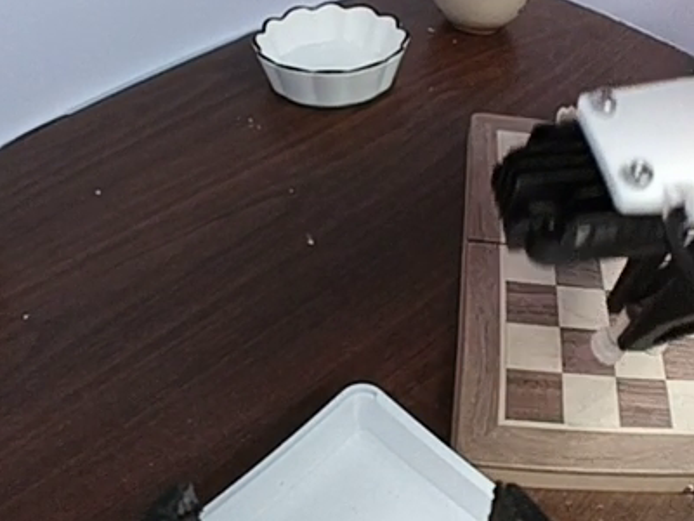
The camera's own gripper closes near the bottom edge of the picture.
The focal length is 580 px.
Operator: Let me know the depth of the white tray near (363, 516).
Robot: 253 mm
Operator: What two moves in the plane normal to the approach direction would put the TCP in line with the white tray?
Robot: 9 mm to the right, 149 mm down
